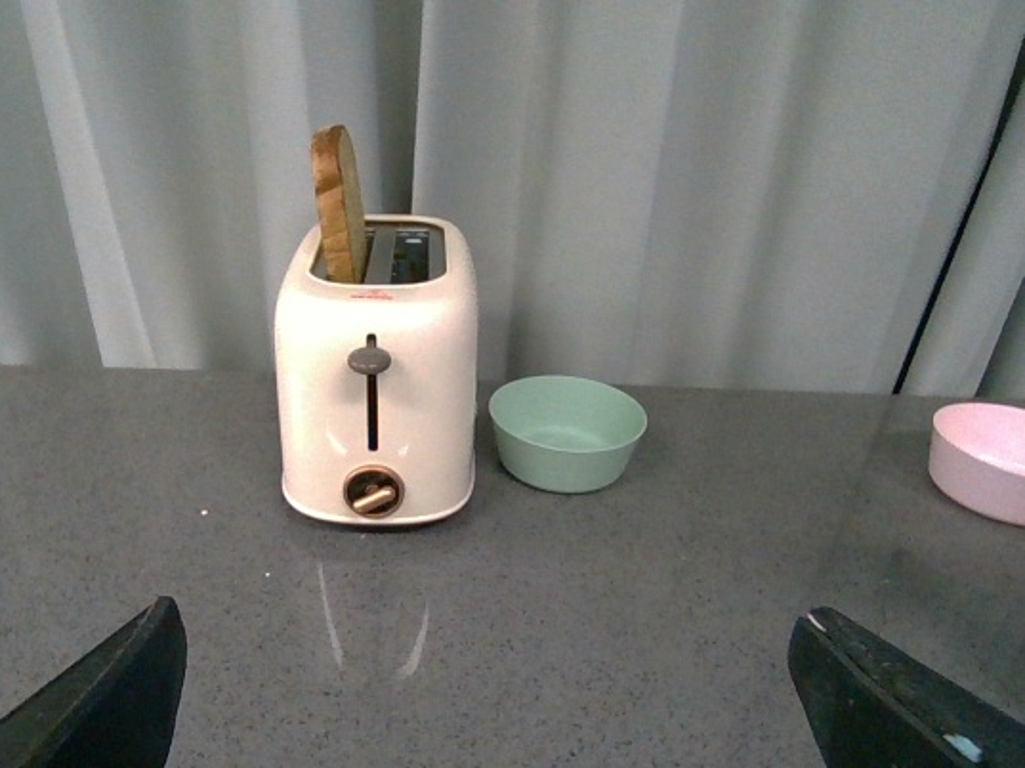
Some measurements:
| the toaster real width | 12.3cm |
